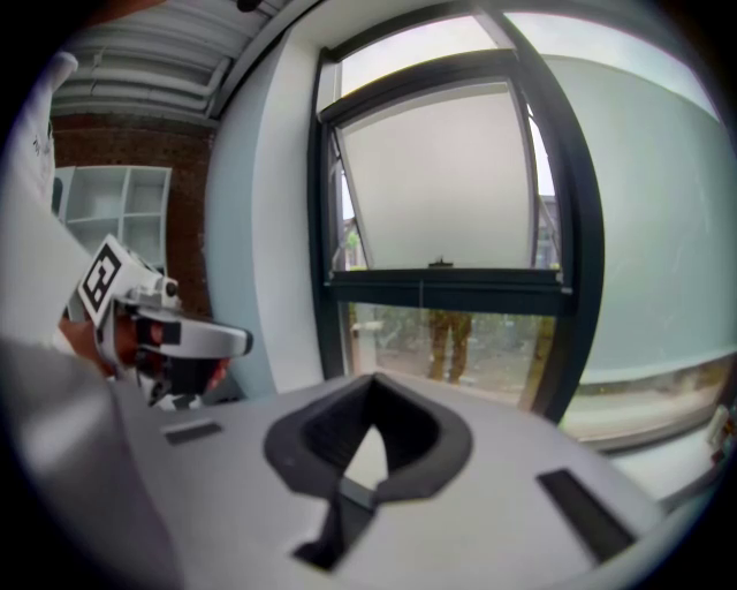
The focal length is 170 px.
- camera-to-crossbar at x=443, y=282 distance: 486 mm
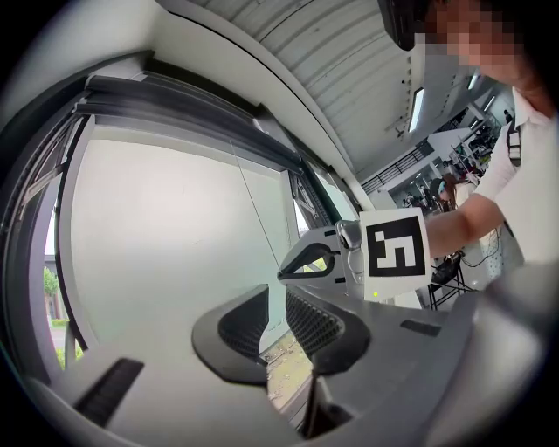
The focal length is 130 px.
- camera-to-point x=290, y=268 distance: 194 mm
